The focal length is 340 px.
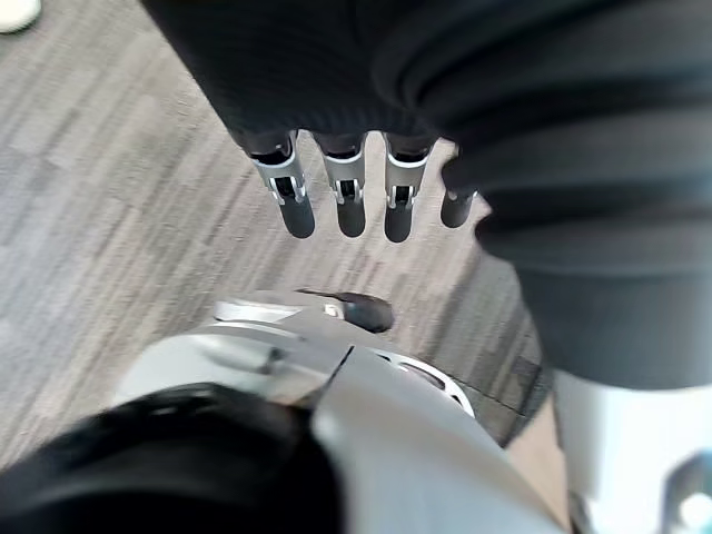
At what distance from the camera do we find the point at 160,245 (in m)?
0.555

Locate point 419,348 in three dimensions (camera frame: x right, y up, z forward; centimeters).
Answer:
(9.8, -12.8, 60.2)

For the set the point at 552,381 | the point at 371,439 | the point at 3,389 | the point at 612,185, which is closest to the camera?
the point at 612,185

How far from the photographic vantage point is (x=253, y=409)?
96 millimetres

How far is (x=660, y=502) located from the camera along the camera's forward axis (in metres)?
0.058

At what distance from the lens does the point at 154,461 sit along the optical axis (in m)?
0.078

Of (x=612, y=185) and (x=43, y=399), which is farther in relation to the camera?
(x=43, y=399)

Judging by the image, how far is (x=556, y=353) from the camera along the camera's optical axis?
60mm

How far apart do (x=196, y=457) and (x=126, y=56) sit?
2.354 feet

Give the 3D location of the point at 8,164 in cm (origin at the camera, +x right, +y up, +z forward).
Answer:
(-56.2, 17.8, 52.3)

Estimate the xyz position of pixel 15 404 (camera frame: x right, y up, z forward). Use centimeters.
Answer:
(-55.1, -20.0, 52.2)

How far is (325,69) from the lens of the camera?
0.064 m

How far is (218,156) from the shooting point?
57.2 cm

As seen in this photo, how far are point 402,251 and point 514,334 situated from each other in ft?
0.851

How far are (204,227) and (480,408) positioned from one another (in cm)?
58.1

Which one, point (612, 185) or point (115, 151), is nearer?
point (612, 185)

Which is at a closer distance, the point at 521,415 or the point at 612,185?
the point at 612,185

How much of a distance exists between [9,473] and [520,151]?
12.8 centimetres

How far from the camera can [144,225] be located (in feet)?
1.811

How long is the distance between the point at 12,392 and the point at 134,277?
254 millimetres

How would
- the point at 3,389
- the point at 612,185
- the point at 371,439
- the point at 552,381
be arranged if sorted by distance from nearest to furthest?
the point at 612,185, the point at 552,381, the point at 371,439, the point at 3,389

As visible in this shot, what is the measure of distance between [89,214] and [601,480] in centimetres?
69.5

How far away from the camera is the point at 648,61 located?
0.038 metres
